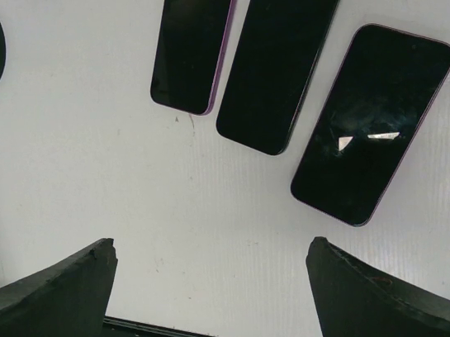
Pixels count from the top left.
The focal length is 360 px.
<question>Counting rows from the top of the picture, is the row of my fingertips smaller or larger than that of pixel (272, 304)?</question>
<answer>smaller</answer>
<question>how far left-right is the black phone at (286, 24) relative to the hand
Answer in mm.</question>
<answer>right 59mm</answer>
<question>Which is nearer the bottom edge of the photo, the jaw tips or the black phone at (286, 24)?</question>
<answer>the jaw tips</answer>
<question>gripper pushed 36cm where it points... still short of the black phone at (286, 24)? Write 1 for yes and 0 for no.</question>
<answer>0</answer>
